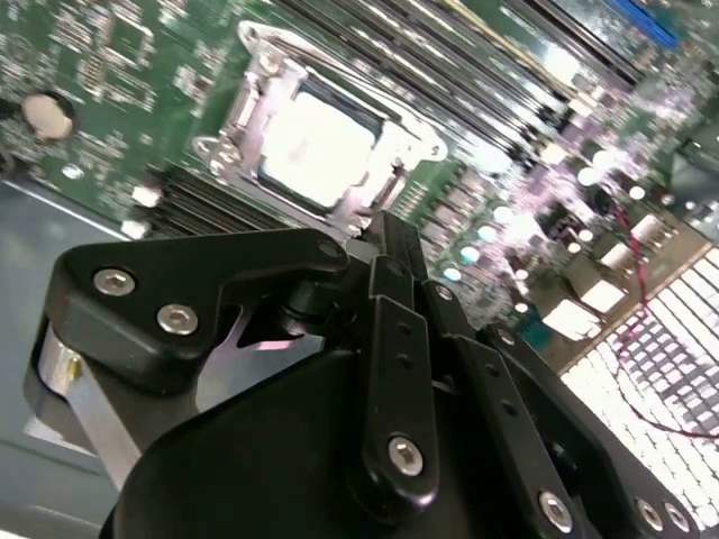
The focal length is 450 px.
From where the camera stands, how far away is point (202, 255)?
91mm

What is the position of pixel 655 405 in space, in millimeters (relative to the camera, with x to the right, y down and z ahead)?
(123, 58, 182)

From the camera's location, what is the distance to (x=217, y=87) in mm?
198

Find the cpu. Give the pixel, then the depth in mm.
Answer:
(320, 147), 203 mm

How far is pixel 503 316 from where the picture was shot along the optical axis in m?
0.260

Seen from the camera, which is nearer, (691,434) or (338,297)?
(338,297)

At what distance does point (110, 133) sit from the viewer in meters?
0.211

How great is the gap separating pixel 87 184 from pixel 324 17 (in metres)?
0.146

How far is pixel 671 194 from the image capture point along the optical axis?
20.9cm

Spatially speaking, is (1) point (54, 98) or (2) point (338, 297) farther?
(1) point (54, 98)

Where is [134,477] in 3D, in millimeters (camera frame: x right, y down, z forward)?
(-28, 26, 54)

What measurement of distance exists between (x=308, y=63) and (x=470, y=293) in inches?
5.79

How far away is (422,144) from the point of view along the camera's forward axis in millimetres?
207

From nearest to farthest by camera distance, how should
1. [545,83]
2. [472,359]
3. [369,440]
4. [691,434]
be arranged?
[369,440] < [472,359] < [691,434] < [545,83]

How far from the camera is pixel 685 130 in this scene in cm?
20.1

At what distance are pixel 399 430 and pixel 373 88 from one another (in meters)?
0.163

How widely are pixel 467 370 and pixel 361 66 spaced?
14.6cm

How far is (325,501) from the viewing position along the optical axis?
0.061m
